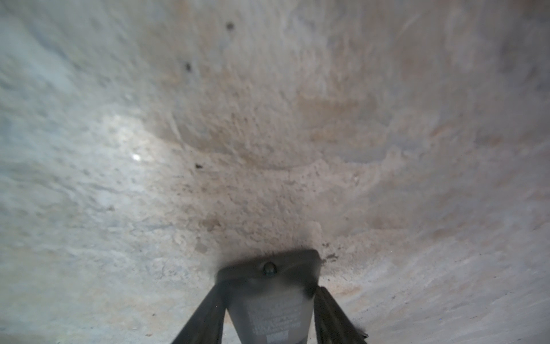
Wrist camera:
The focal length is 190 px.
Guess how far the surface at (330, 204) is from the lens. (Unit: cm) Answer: 7.4cm
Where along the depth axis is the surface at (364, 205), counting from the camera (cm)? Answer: 7.8cm
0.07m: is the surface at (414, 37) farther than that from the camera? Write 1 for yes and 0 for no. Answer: 0
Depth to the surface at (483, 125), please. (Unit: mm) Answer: 64mm
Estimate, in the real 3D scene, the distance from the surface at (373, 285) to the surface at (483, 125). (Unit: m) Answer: 0.100m
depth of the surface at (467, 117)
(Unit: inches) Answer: 2.4in
